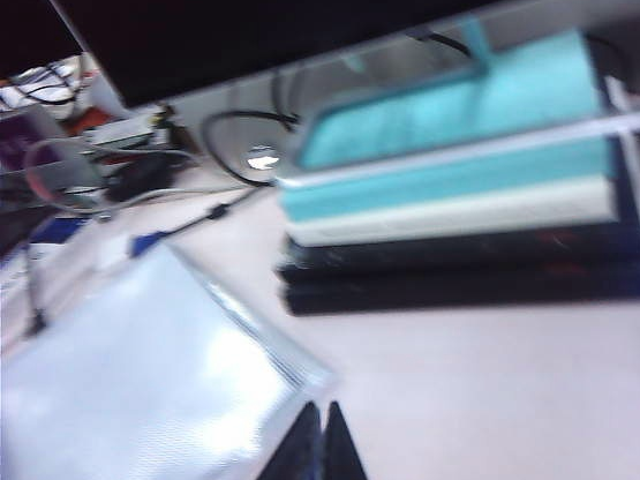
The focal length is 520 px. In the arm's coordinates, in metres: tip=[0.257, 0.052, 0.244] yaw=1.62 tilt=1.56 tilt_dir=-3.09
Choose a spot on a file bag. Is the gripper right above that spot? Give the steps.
File bag: at (140, 392)
Going straight down, the gripper lands: below the image
Error right in the image ≈ -0.286 m
Error up in the image ≈ 0.227 m
Image right, in the arm's axes = (cos(yaw), sin(yaw)) = (cos(1.62), sin(1.62)) = (-0.049, 0.999)
Image up, in the arm's axes = (-sin(yaw), cos(yaw)) = (-0.999, -0.049)
Move = error right × image right + error up × image up = -0.286 × (-0.049, 0.999) + 0.227 × (-0.999, -0.049) = (-0.213, -0.297) m
Goal = tip + move = (0.257, 0.052) + (-0.213, -0.297) = (0.044, -0.245) m
Length of the move = √((-0.213)² + (-0.297)²) = 0.365 m
Lined up (within 0.02 m)? 0.365 ≥ 0.02, so no
